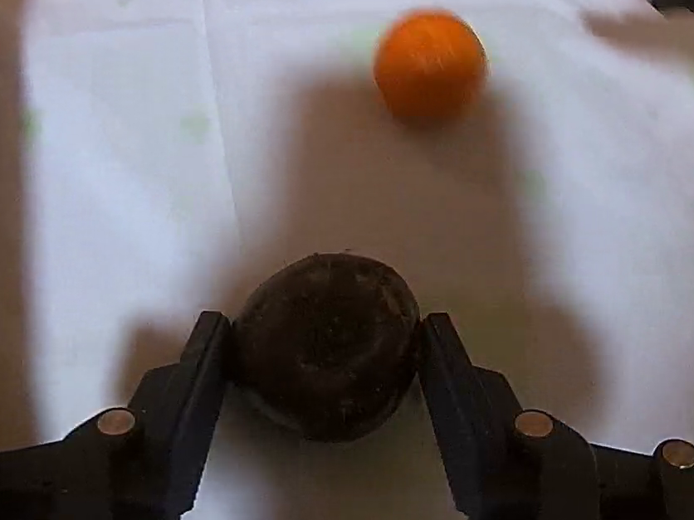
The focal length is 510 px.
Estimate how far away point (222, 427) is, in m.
0.119
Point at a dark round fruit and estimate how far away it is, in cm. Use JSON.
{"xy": [328, 332], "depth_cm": 10.5}
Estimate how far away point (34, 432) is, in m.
0.111
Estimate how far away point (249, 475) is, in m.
0.113
